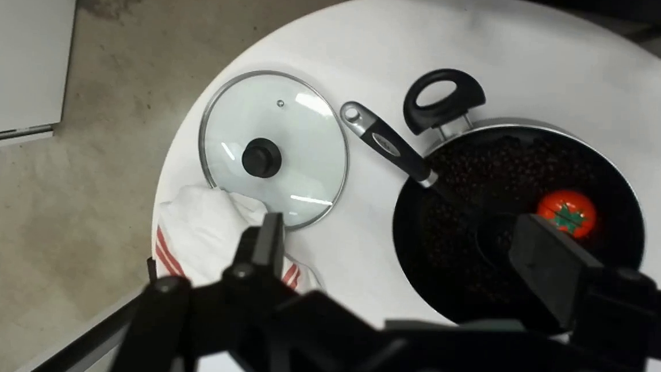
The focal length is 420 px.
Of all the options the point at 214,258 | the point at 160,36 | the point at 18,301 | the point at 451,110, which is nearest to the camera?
the point at 451,110

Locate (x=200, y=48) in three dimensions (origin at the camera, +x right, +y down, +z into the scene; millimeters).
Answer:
(-470, -497, 1503)

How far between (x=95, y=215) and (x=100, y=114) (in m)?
0.489

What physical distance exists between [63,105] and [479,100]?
1915 mm

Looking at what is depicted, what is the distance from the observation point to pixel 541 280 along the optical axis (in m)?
0.144

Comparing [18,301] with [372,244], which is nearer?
[372,244]

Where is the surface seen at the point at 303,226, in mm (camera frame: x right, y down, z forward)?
(-43, 64, 661)

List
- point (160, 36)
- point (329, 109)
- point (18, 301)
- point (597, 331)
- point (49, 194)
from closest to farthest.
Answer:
point (597, 331) → point (329, 109) → point (160, 36) → point (49, 194) → point (18, 301)

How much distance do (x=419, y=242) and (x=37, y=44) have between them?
1.694 meters

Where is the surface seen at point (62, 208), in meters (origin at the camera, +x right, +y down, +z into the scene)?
(-1.285, 0.111, 1.985)

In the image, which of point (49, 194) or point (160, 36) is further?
point (49, 194)

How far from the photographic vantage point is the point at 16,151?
6.514 feet

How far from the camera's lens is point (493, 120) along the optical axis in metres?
0.510

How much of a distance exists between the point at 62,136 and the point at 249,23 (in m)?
1.078

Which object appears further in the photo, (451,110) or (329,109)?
(329,109)

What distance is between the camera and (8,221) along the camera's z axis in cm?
214.8

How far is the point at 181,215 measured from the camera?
26.31 inches

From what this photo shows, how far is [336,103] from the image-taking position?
1.952 ft

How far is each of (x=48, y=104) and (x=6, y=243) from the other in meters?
0.975

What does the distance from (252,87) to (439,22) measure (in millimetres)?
278

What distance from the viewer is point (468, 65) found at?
0.524 meters

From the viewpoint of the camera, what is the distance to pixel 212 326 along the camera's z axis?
110mm

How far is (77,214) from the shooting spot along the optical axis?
6.434 feet
